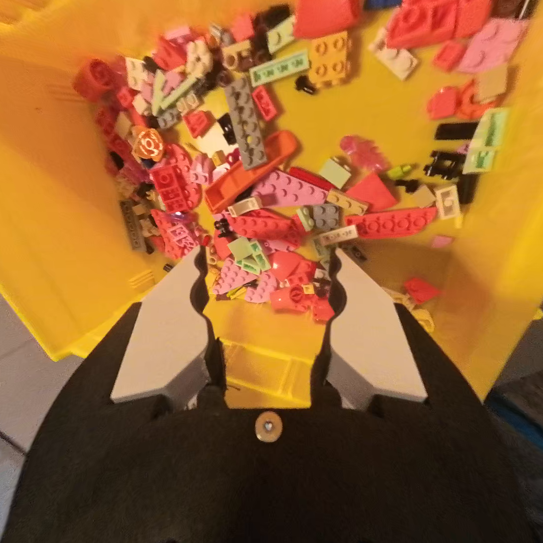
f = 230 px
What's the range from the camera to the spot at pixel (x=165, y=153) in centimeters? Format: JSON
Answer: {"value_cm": 16.9}
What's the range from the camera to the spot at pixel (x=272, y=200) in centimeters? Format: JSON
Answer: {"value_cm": 15.4}
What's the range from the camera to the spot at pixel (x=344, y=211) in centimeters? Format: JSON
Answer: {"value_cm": 14.5}
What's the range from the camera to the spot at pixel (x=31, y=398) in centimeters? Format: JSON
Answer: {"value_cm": 187.5}
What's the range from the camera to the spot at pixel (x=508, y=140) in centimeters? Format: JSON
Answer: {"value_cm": 9.5}
